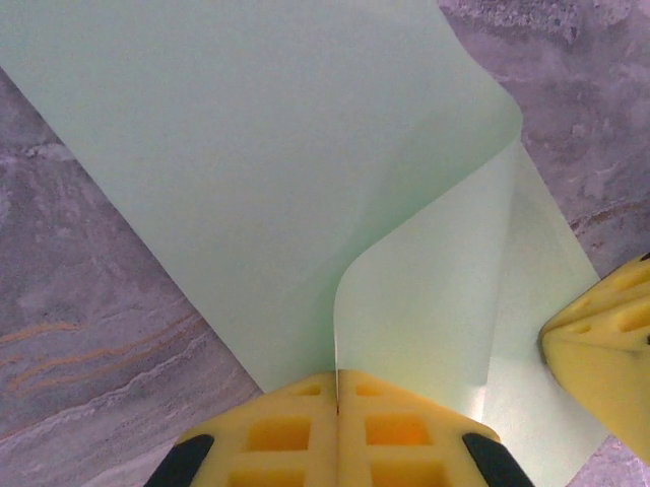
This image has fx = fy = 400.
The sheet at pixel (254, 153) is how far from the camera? 9.5 centimetres
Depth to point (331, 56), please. 10.1 centimetres
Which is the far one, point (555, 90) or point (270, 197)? Point (555, 90)
